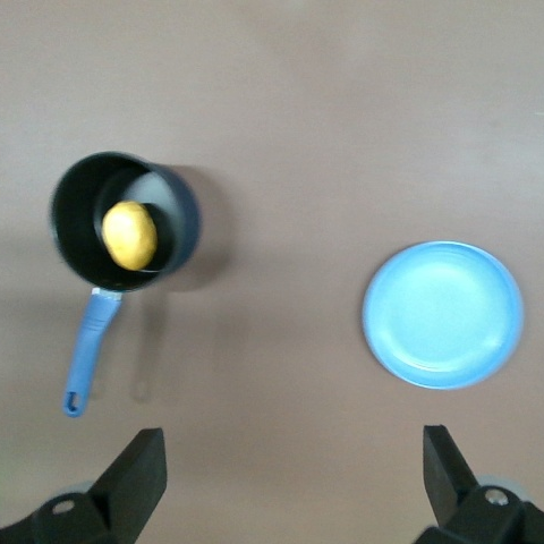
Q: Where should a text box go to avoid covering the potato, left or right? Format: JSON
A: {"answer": "right"}
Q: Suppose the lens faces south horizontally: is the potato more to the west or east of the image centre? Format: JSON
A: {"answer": "east"}
